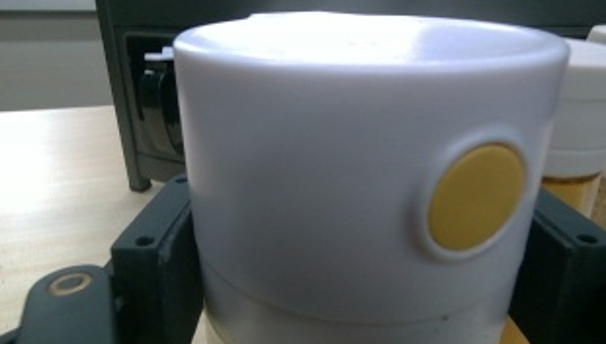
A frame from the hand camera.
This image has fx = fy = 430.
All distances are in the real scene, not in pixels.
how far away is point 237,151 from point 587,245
approximately 2.2 inches
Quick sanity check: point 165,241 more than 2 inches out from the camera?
yes
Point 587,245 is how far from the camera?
approximately 2.6 inches
